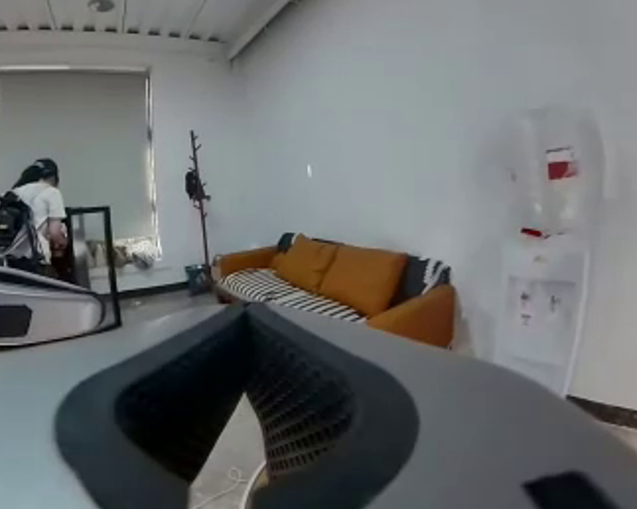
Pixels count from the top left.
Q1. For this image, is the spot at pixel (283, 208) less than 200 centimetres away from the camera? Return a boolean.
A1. False

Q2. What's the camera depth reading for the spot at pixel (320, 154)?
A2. 224 centimetres

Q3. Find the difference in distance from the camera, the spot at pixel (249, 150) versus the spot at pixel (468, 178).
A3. 169 centimetres

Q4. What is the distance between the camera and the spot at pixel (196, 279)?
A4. 306 centimetres

